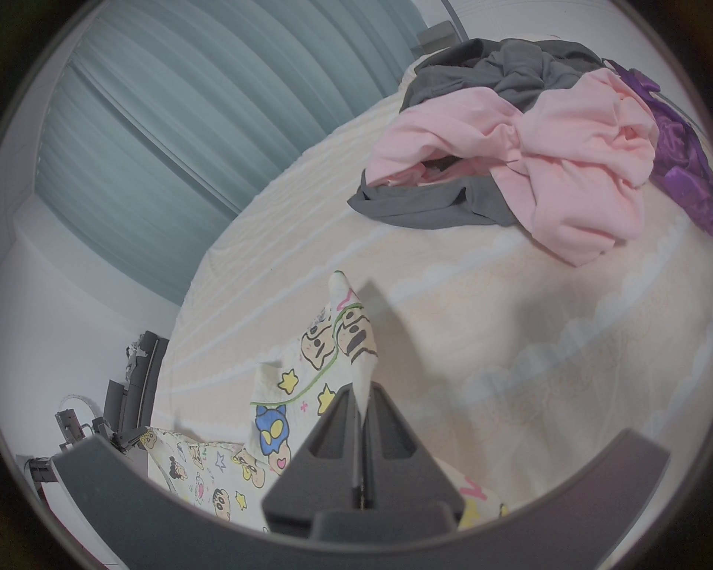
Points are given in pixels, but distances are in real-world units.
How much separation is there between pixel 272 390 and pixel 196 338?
1.331 feet

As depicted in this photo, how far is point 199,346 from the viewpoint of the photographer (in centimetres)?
34.5

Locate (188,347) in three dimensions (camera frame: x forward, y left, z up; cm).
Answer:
(39.8, 44.7, -16.6)

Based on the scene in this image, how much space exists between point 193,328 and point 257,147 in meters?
1.100

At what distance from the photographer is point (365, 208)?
0.197 metres

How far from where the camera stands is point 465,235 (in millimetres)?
134

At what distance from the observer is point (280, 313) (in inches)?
8.53

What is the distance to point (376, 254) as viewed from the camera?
0.174 metres

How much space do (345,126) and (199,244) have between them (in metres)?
1.446

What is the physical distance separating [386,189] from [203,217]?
1580mm

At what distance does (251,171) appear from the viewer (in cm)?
103.6

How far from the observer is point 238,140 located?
2.871 feet

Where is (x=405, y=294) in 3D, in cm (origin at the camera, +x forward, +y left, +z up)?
(13.6, -3.6, -0.7)

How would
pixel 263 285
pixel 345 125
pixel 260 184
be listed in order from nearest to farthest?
pixel 263 285
pixel 345 125
pixel 260 184

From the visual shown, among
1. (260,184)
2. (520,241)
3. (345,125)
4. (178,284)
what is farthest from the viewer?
(178,284)

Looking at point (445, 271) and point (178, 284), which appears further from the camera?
point (178, 284)

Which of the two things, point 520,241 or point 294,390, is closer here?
point 520,241

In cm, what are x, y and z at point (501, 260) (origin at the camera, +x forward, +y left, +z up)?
(10.9, -9.7, 1.7)

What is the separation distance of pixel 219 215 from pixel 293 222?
129.3cm

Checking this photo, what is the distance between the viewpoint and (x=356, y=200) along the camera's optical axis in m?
0.208

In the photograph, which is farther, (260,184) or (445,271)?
(260,184)

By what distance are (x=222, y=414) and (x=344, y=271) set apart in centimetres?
24.5

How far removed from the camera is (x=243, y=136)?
2.841 ft
